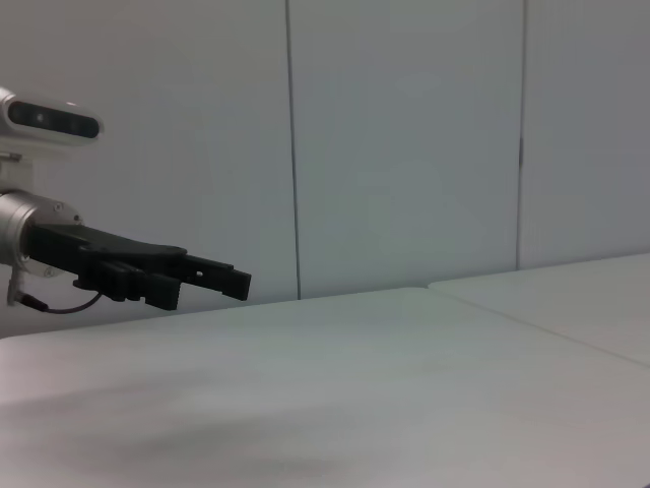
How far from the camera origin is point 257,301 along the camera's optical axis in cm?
89.6

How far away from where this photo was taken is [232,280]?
0.448 metres

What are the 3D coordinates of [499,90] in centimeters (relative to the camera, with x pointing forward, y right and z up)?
(97.0, 26.2, 24.2)

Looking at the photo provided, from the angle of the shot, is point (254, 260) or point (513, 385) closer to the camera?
point (513, 385)

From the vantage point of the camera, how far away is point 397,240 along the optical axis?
96.2cm

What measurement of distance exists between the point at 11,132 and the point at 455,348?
46.6cm

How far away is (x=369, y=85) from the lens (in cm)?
89.0

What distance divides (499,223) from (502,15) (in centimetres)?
32.4

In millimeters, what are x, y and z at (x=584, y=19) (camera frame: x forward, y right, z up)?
(1004, 408, 365)

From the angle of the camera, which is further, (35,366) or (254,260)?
(254,260)

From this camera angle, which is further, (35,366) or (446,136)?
(446,136)

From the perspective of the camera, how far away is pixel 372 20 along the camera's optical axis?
34.41 inches

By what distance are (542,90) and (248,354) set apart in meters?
0.656

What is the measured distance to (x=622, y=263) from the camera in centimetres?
108.5

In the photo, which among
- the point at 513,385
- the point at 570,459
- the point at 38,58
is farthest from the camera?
the point at 38,58

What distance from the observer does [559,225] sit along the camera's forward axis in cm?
107.5

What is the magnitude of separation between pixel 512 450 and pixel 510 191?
0.652m

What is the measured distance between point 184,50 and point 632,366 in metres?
0.630

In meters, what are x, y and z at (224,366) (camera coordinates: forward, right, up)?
(0.630, -0.109, -0.124)

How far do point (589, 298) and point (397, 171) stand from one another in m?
0.328

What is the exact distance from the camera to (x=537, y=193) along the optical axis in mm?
1042

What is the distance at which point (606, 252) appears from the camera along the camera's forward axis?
1137 mm

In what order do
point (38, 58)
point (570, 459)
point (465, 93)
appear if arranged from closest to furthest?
point (570, 459) < point (38, 58) < point (465, 93)
